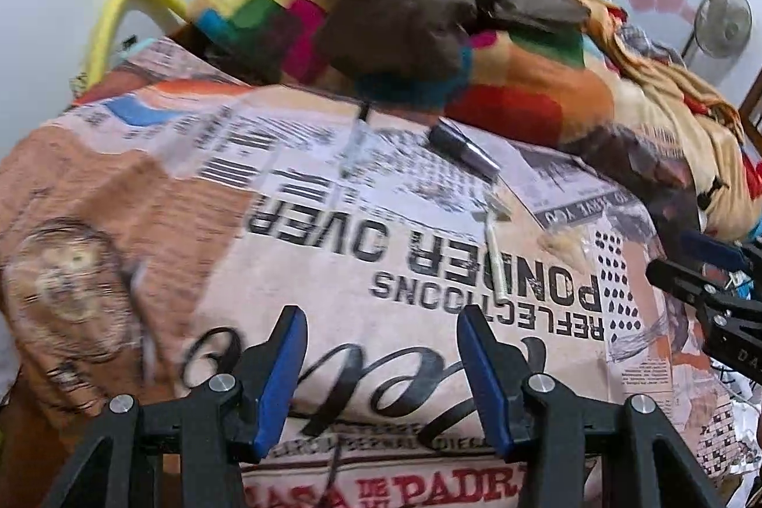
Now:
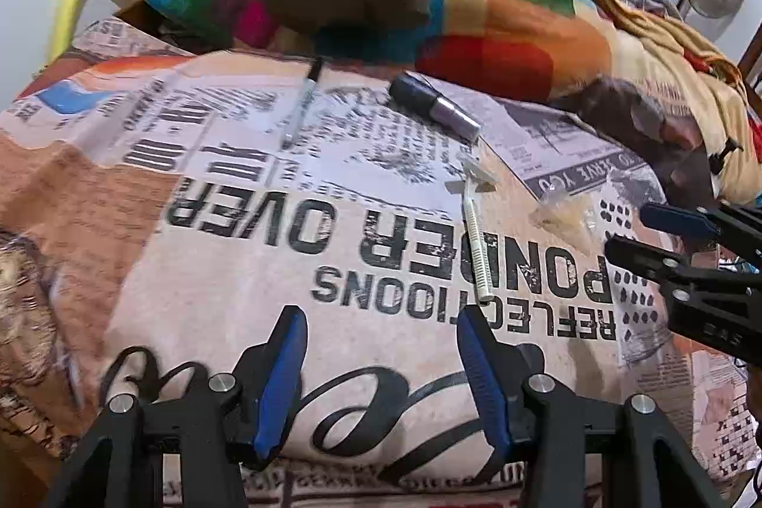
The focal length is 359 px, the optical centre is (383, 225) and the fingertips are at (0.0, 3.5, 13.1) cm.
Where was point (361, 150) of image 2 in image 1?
[406, 183]
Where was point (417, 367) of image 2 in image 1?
[450, 349]
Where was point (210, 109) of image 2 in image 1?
[275, 138]
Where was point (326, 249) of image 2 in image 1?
[381, 258]
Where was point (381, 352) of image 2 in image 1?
[424, 336]
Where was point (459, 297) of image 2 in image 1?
[482, 300]
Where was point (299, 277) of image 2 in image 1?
[361, 278]
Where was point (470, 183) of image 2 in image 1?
[491, 213]
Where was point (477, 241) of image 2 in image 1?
[496, 258]
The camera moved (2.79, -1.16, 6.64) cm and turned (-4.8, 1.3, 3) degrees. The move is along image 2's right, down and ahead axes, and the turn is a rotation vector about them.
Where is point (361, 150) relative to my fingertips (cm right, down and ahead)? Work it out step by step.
Same point in image 1: (406, 183)
Lens distortion: small
Corrected for the turn = (406, 183) rotated by (4.8, -1.3, -3) degrees = (395, 151)
Disparity in x = 395 - 361 = 34 px
Pixels from centre = 395 - 383 = 12 px
Depth = (focal length * move right - pixels from centre * move ahead) / disparity = (359 * 2.79 - 12 * 6.64) / 34 = (1001.61 - 79.68) / 34 = 921.93 / 34 = 27.1 cm
Right of the camera = (x - centre x) * depth / focal length = (361 - 383) * 27.1 / 359 = -1.7 cm
Down from the camera = (y - centre y) * depth / focal length = (150 - 225) * 27.1 / 359 = -5.7 cm
From the fingertips = (right, down, depth) - fingertips = (-1.7, -5.7, 27.1) - (0.0, 3.5, 13.1) = (-1.7, -9.2, 14.0) cm
Between the fingers? no
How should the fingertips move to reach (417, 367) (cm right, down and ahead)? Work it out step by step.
Same point in image 1: (450, 349)
Lens distortion: small
Corrected for the turn = (450, 349) rotated by (4.8, -1.3, -3) degrees = (446, 312)
Disparity in y = 312 - 367 = -55 px
Pixels from centre = 312 - 225 = 87 px
Depth = (focal length * move down - pixels from centre * move ahead) / disparity = (359 * (-1.16) - 87 * 6.64) / (-55) = (-416.44 - 577.68) / (-55) = -994.12 / (-55) = 18.1 cm
Right of the camera ~ 1.8 cm
Down from the camera ~ 7.6 cm
From the fingertips = (right, down, depth) - fingertips = (1.8, 7.6, 18.1) - (0.0, 3.5, 13.1) = (1.8, 4.1, 5.0) cm
Between the fingers? no
